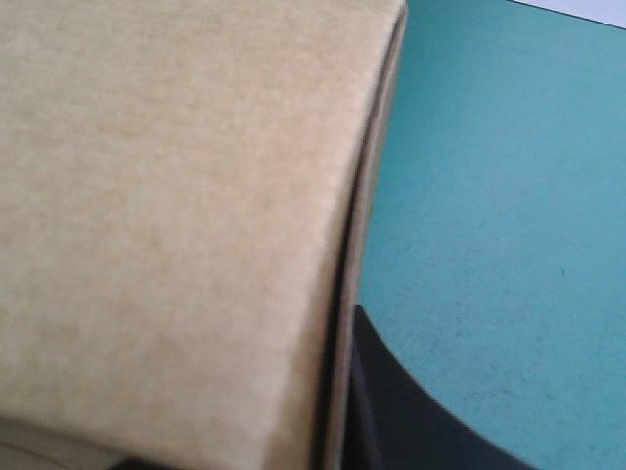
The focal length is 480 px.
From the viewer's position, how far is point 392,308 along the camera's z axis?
0.274 m

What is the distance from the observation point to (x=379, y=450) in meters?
0.063

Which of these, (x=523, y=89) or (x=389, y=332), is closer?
(x=389, y=332)

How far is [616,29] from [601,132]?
109 millimetres

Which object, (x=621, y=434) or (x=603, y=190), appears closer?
(x=621, y=434)

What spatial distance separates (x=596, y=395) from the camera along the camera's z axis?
24.3 cm

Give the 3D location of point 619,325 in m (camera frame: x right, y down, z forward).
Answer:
(0.164, 0.060, 0.260)

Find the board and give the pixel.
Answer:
(177,196)

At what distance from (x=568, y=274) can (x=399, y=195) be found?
0.350ft

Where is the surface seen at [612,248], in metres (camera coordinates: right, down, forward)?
(0.174, 0.021, 0.282)

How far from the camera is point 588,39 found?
0.371m

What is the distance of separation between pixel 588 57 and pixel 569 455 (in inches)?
10.91

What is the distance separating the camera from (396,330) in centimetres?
26.8

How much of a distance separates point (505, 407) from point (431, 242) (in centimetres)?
9.7

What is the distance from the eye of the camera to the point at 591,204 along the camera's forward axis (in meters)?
0.299

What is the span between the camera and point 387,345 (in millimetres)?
264

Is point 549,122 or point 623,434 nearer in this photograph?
point 623,434

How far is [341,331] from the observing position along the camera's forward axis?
0.103m
